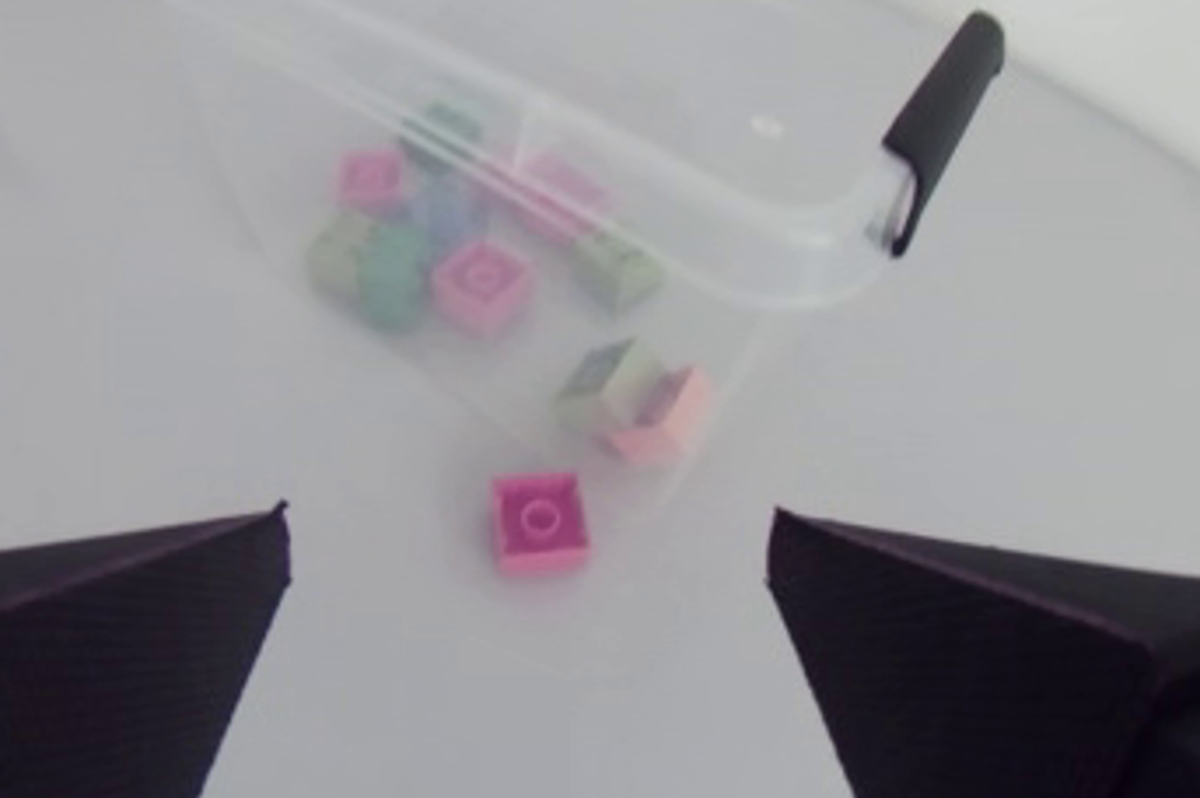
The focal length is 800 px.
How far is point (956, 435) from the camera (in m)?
0.327
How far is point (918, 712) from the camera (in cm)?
6.5
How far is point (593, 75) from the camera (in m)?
0.361
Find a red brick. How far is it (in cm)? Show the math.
Location: (544, 526)
Opposite edges: (491, 525), (586, 525)
Apparent span = 586 − 491 = 95 px
Actual span ≈ 3.3 cm
Distance = focal length × actual span ÷ apparent span = 800 × 3.3 ÷ 95 = 27.8 cm
